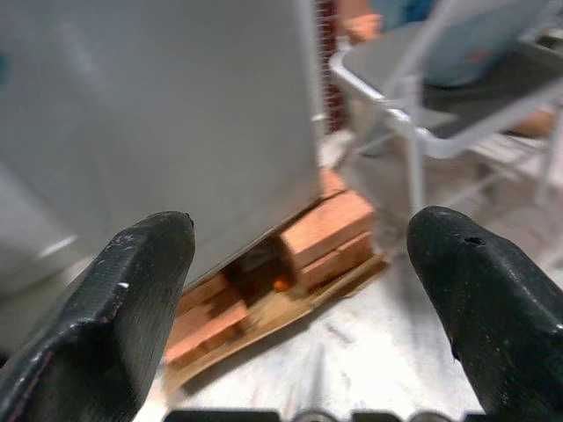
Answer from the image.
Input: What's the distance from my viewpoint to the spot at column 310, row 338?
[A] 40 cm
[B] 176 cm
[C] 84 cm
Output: [C] 84 cm
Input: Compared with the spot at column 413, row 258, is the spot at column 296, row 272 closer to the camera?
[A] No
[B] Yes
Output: [A] No
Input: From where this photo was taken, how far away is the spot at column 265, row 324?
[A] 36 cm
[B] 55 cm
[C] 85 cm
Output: [C] 85 cm
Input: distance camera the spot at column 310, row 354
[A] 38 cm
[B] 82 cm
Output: [B] 82 cm
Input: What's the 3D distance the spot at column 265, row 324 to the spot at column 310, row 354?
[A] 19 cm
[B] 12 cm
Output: [B] 12 cm
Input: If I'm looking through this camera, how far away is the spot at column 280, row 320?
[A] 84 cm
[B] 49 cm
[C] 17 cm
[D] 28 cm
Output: [A] 84 cm
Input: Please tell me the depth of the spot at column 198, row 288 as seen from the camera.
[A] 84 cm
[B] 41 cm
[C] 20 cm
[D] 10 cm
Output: [A] 84 cm
